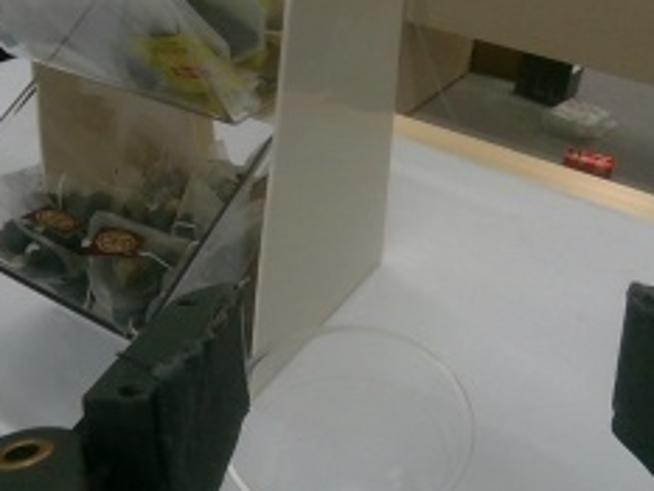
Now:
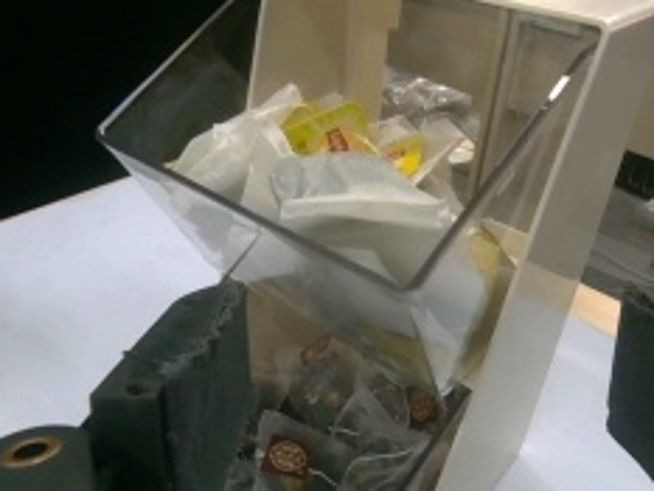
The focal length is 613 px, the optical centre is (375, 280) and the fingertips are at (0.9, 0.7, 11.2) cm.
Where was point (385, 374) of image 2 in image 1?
[218, 168]
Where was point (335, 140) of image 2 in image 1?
out of view
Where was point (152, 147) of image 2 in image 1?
out of view
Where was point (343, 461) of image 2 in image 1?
[182, 252]
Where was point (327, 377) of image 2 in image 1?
[167, 188]
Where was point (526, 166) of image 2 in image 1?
out of view
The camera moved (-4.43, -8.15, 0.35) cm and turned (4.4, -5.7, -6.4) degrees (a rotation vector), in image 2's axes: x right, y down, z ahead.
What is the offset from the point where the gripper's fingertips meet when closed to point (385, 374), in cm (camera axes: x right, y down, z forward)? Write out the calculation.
Same point in image 1: (218, 168)
Lens distortion: small
With the camera's turn undone = (218, 168) rotated by (-4.4, 5.7, 6.4) degrees = (293, 205)
Disparity in y = 205 − 374 = -169 px
Pixels from centre = 205 − 280 = -75 px
Depth = (focal length × move down − pixels from centre × move ahead) ÷ disparity = (613 × (-8.15) − (-75) × 0.35) ÷ (-169) = (-4995.95 − (-26.25)) ÷ (-169) = -4969.7 ÷ (-169) = 29.4 cm
Right of the camera = (x − centre x) × depth ÷ focal length = (385 − 375) × 29.4 ÷ 613 = 0.5 cm
Down from the camera = (y − centre y) × depth ÷ focal length = (374 − 280) × 29.4 ÷ 613 = 4.5 cm
From the fingertips = (right, down, depth) − fingertips = (0.5, 4.5, 29.4) − (0.9, 0.7, 11.2) = (-0.4, 3.8, 18.2) cm
Would the fingertips close on that exact spot? no
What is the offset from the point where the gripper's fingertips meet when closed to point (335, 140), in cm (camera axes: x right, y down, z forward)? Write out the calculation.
Same point in image 1: out of view, so can't triangulate
Depth ≈ 20.8 cm
Right of the camera = (x − centre x) × depth ÷ focal length = (335 − 375) × 20.8 ÷ 613 = -1.4 cm
Down from the camera = (y − centre y) × depth ÷ focal length = (140 − 280) × 20.8 ÷ 613 = -4.8 cm
From the fingertips = (right, down, depth) − fingertips = (-1.4, -4.8, 20.8) − (0.9, 0.7, 11.2) = (-2.3, -5.5, 9.6) cm
Would the fingertips close on that exact spot? no
